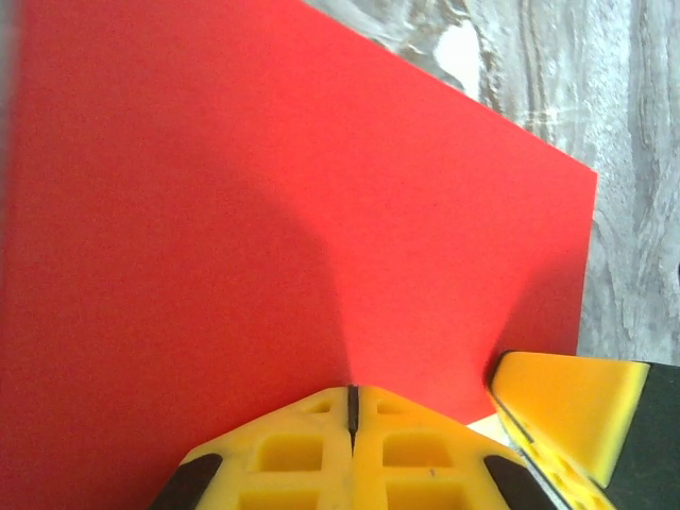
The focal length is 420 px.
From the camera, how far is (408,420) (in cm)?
7.4

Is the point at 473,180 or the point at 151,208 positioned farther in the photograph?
the point at 473,180

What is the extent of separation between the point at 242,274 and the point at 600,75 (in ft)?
0.576

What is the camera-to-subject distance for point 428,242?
10.7cm

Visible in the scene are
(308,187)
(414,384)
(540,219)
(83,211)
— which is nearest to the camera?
(83,211)

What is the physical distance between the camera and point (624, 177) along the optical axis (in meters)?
0.206

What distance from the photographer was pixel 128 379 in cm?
6.3

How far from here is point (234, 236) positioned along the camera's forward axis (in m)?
0.072

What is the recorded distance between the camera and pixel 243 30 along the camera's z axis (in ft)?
0.222

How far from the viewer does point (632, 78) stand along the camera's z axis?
196mm

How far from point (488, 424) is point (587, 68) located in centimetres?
14.0

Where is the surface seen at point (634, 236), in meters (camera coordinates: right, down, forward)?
(0.161, -0.011, 0.229)

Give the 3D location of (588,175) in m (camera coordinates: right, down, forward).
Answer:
(0.100, -0.033, 0.170)

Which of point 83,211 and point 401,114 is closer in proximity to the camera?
point 83,211

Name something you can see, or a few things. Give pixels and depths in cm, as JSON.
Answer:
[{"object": "red paper", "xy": [267, 191], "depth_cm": 7.5}]

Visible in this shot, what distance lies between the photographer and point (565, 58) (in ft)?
0.485
